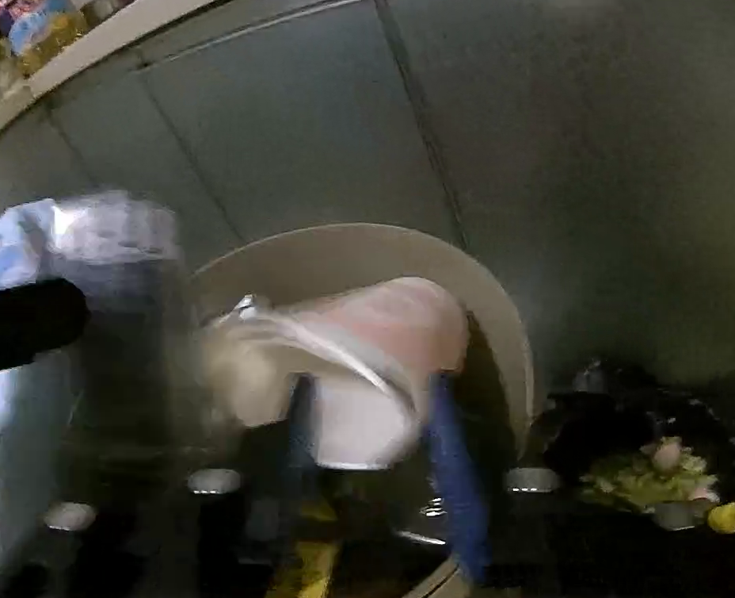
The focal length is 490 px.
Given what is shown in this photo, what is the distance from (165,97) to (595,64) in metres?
0.50

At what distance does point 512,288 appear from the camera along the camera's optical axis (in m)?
0.50

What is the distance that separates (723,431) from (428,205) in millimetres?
428

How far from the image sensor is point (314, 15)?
361 mm

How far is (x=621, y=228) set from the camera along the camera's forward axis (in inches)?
14.59

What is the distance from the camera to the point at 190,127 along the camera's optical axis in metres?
0.57

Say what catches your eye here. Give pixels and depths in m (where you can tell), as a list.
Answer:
- white cup (365, 418)
- bin (491, 307): 0.192 m

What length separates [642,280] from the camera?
39.9 centimetres

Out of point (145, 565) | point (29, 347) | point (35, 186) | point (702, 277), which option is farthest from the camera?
point (35, 186)

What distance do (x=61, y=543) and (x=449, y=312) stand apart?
0.16m

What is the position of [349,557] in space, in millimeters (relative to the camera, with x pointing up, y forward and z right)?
(-99, 167, -7)

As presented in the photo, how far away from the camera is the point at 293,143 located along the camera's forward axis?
0.50 m

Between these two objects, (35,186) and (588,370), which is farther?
(35,186)

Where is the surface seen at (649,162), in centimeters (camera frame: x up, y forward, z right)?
(9.9, 31.3, 21.2)

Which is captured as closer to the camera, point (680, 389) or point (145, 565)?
point (145, 565)

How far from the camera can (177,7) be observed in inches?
15.90

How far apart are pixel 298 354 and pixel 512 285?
36.0cm

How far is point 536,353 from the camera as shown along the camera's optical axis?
561 millimetres
